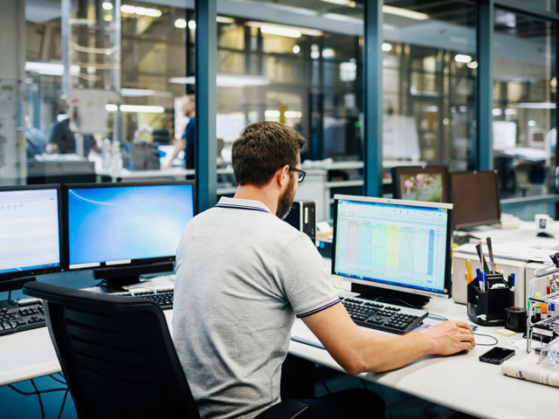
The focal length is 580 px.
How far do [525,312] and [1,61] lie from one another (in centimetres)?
262

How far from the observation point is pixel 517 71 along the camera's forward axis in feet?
20.8

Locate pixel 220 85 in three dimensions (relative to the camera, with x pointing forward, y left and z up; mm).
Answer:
(9100, 919, 1928)

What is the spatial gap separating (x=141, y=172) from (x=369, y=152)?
104 inches

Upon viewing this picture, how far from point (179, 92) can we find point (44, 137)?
4.58 meters

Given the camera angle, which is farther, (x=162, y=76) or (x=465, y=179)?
(x=162, y=76)

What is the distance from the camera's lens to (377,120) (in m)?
3.74

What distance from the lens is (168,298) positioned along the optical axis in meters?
2.23

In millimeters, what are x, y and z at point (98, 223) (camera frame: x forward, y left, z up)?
(2333, 724, -54)

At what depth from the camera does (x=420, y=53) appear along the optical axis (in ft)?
31.6

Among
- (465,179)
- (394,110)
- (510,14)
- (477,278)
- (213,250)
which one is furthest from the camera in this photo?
(394,110)

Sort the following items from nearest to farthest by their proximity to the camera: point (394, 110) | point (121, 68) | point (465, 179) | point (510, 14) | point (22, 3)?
point (22, 3)
point (465, 179)
point (510, 14)
point (121, 68)
point (394, 110)

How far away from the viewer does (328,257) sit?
3268 mm

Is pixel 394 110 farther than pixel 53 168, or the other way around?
pixel 394 110

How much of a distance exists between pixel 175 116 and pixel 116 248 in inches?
204

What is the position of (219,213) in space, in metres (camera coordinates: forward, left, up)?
(1.54, 0.16, -0.01)

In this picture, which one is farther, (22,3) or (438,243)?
(22,3)

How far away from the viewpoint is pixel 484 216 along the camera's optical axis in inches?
146

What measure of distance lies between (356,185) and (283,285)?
285cm

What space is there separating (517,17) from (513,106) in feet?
4.15

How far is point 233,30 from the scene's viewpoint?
8.94 m

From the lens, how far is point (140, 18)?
27.6ft

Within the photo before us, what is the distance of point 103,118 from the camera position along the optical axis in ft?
11.2
